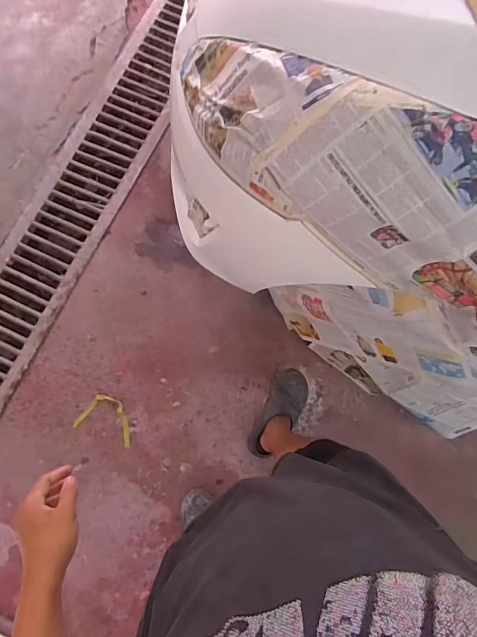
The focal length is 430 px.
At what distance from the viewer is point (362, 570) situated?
1.049 feet

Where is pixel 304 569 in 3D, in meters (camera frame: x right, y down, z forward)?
(0.050, 0.193, 0.336)

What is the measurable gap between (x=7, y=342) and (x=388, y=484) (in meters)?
1.36

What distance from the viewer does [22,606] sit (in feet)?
1.58

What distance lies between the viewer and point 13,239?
154.2 cm

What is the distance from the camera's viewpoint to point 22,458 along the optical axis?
1.38m

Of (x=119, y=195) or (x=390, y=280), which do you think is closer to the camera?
(x=390, y=280)

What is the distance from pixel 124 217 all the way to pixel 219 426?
2.728ft

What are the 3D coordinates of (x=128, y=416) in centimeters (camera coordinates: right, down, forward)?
(-36.7, 32.5, 142.0)

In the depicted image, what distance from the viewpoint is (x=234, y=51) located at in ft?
2.46

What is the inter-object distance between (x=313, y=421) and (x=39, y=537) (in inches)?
42.01

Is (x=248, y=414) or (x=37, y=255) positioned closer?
(x=248, y=414)

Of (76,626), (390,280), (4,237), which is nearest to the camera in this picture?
(390,280)

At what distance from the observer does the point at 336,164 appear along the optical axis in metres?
0.69

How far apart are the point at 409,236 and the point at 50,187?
54.29 inches

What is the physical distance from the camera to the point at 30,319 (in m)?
1.64

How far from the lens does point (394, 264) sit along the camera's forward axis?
0.80 meters

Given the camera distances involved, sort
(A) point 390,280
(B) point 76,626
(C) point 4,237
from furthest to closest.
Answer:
(C) point 4,237, (B) point 76,626, (A) point 390,280

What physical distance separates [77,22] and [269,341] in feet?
5.08

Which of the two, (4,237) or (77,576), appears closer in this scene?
(77,576)

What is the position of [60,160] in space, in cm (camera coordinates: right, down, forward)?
(-68.7, -60.6, 162.8)

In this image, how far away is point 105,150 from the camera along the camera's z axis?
5.688ft

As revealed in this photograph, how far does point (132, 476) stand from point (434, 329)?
99.6 cm
